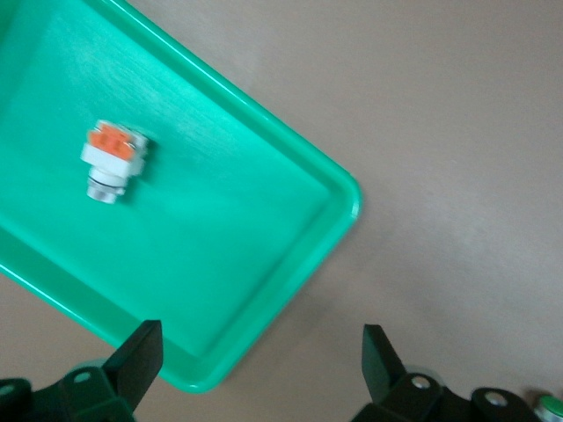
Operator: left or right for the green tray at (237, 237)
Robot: Left for the green tray at (237, 237).
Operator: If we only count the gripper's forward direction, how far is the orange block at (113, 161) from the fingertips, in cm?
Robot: That'd be 10.8 cm.
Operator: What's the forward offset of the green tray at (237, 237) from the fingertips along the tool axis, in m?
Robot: About 0.145 m along the axis.
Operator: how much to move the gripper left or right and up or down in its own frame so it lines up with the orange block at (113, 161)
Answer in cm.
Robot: It's 12.3 cm to the left and 9.5 cm up.
